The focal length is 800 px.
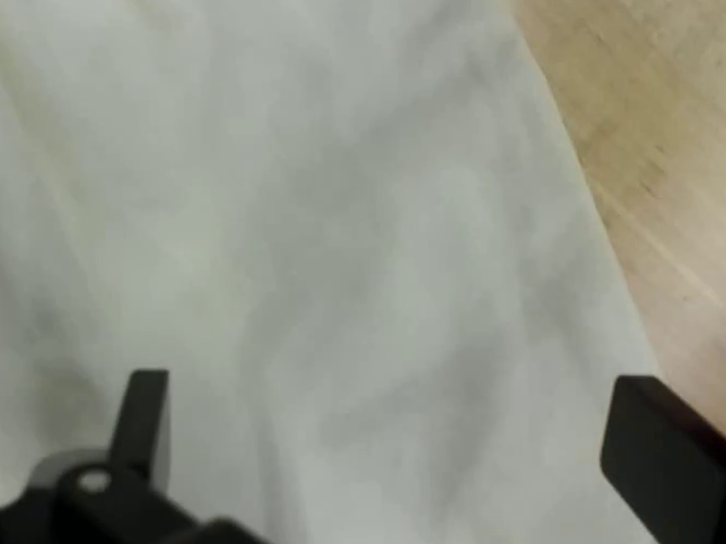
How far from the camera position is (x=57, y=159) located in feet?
0.654

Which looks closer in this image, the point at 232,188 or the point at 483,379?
the point at 232,188

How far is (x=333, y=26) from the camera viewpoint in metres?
0.222

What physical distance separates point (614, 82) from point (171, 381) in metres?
0.158

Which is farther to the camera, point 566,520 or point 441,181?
point 566,520

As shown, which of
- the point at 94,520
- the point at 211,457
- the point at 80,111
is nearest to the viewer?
the point at 94,520

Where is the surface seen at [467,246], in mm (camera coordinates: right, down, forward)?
(30, -7, 245)

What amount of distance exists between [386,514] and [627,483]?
10.9 cm

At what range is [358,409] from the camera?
242 millimetres

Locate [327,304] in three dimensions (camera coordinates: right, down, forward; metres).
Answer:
(-0.011, 0.009, 0.233)

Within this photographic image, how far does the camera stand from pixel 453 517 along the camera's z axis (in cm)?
26.2

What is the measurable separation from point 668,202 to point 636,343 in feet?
0.149

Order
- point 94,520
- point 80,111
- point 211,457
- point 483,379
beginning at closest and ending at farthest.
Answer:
point 94,520, point 80,111, point 211,457, point 483,379

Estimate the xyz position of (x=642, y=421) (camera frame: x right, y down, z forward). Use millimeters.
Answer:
(51, 28, 154)

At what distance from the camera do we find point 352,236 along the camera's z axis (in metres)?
0.233

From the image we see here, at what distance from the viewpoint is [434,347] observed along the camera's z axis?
248mm

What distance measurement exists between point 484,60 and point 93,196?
0.116 m

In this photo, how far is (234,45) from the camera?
0.700ft

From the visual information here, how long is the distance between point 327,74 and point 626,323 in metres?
0.123

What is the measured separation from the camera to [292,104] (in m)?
0.221

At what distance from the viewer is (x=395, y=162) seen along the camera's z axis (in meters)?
0.234

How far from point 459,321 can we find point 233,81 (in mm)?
98

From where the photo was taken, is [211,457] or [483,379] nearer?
[211,457]
